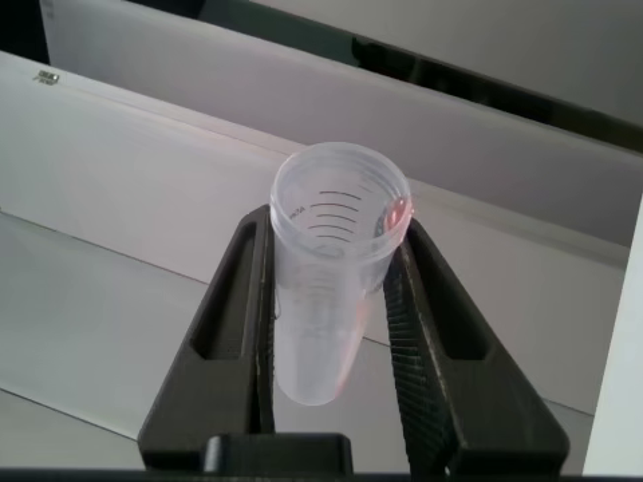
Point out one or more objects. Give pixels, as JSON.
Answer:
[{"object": "empty-looking tube", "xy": [330, 273]}]

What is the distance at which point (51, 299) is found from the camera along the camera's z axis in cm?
101.3

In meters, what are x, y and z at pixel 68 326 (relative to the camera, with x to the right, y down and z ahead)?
(-0.615, 0.208, 1.002)

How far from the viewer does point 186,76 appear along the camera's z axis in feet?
3.32

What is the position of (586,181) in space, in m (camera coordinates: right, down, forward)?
(0.587, -0.133, 1.012)

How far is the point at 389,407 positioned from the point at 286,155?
0.62 m

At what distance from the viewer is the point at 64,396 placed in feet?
3.17

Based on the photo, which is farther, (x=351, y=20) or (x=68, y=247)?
(x=351, y=20)

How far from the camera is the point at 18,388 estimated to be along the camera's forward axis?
3.152 ft

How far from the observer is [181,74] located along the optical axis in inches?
39.74

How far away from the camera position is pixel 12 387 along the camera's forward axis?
96.0 centimetres

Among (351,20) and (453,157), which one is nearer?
(453,157)

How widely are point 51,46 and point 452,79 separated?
1160 millimetres

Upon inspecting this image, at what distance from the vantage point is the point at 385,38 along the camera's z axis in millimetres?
1333

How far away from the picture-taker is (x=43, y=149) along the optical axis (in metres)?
0.90

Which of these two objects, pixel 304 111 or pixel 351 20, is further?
pixel 351 20

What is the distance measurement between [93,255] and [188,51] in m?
0.55

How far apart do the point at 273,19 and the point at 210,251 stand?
82.2 centimetres
